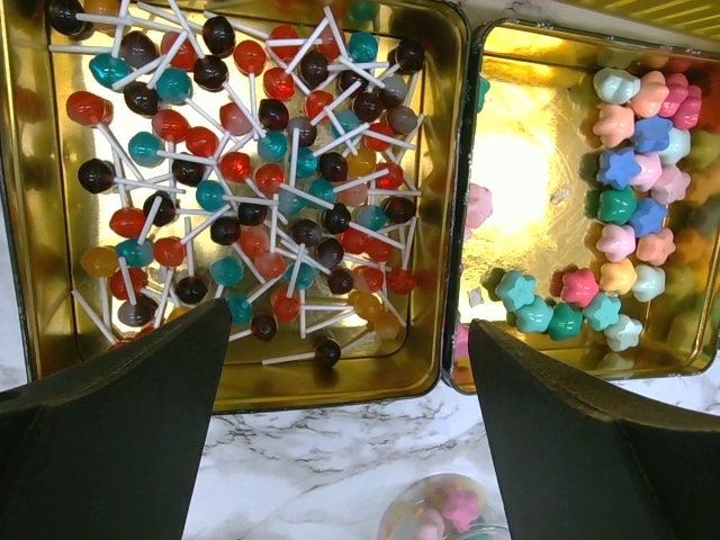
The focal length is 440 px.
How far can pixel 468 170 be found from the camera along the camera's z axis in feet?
0.62

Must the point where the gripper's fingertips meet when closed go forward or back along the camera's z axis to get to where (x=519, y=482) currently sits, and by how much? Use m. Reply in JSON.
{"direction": "back", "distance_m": 0.049}

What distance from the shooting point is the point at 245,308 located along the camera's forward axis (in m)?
0.22

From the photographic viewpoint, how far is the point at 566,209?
0.27 metres

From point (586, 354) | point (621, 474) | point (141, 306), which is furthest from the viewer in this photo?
point (586, 354)

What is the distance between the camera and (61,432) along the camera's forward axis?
0.07 meters

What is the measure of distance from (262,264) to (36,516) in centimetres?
15.5

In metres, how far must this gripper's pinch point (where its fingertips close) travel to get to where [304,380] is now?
0.09

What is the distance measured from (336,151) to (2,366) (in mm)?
192

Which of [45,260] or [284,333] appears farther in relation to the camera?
[284,333]

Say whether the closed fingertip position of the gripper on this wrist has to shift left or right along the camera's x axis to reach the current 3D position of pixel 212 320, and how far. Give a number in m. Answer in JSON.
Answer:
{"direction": "left", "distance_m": 0.042}

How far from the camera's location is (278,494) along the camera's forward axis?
26.0 centimetres

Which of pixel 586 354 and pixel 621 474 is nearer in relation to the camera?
pixel 621 474

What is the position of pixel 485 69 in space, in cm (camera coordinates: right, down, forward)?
(6.6, -11.1, 23.5)

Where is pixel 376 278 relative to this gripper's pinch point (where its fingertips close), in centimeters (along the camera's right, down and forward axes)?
(1.3, -1.7, 8.3)

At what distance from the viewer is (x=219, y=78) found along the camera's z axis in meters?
0.20

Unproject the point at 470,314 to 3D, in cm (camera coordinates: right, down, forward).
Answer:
(6.5, 2.3, 26.5)

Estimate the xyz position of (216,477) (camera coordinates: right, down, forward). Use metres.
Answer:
(-0.083, 0.115, 0.248)

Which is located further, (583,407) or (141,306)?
(141,306)

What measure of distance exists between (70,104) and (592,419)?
22.0 centimetres

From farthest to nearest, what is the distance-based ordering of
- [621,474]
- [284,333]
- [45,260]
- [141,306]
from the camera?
[284,333] > [141,306] > [45,260] > [621,474]

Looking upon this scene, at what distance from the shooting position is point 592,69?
0.806ft

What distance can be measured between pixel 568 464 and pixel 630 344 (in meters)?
0.25

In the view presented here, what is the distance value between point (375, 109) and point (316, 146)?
1.34 inches

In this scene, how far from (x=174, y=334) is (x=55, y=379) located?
3.0 cm

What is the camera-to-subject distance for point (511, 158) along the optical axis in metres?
0.25

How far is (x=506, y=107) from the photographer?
243mm
